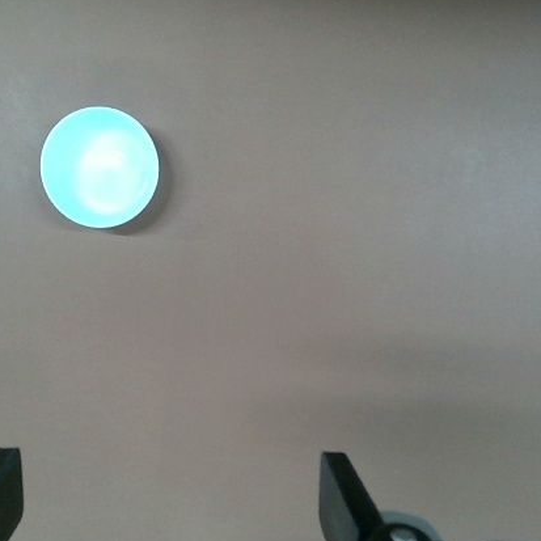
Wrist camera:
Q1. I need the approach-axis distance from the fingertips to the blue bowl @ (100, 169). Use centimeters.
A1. Roughly 40 centimeters.

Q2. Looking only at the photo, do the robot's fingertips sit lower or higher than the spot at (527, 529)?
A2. Higher.

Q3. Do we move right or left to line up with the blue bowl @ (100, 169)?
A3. Left.

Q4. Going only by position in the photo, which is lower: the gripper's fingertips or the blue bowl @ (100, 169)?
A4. The gripper's fingertips.

